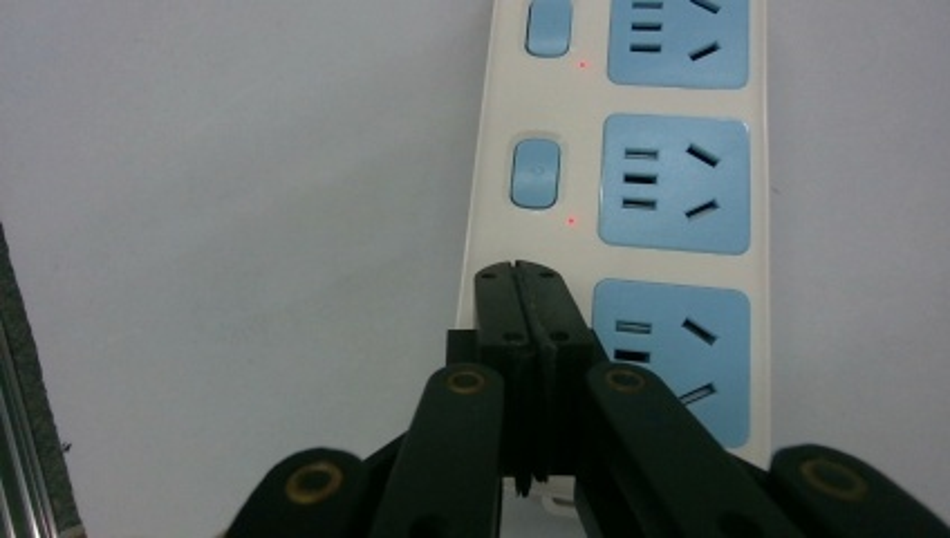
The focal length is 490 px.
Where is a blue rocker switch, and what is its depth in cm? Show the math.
Pixel: (536, 171)
Edge pixels: (514, 173), (559, 173)
Span in pixels = 559 − 514 = 45 px
Physical span ≈ 1.1 cm
Depth = focal length × physical span / span in pixels = 490 × 1.1 / 45 = 12.0 cm
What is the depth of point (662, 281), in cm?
11.2
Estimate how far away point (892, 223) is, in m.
0.14
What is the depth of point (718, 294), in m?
0.11
